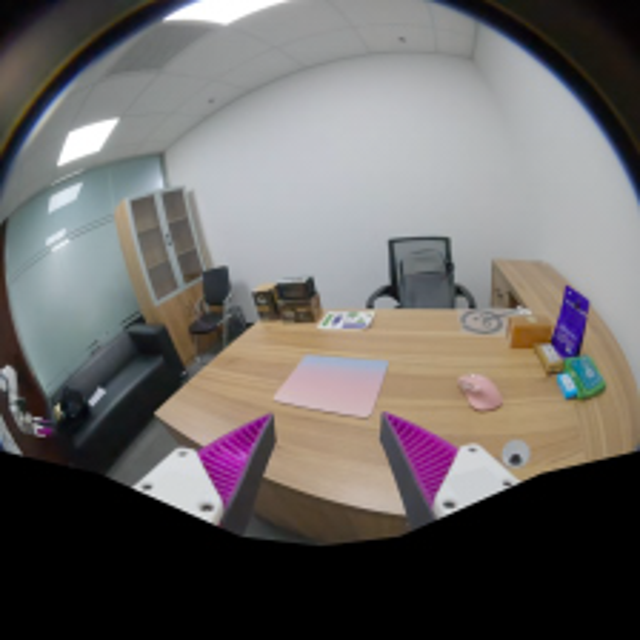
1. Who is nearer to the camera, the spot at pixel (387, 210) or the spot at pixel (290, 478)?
spot at pixel (290, 478)
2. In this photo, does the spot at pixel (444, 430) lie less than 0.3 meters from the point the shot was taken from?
Nope
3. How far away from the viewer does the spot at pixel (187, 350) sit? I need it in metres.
2.41
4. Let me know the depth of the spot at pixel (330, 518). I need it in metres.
0.43
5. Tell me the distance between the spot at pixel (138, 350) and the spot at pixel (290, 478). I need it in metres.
2.34
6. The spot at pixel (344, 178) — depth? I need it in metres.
1.80
